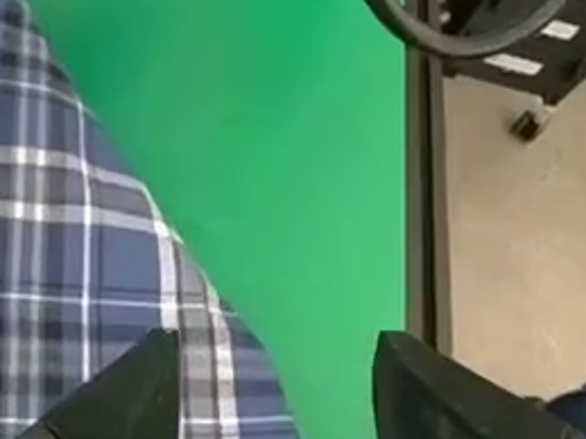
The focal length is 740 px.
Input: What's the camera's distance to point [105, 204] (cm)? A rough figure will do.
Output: Looks like 24 cm.
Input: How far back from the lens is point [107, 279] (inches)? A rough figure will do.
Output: Around 9 in.
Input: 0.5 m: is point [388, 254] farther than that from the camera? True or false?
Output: False.
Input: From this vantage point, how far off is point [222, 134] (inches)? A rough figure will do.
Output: I'd say 12 in.
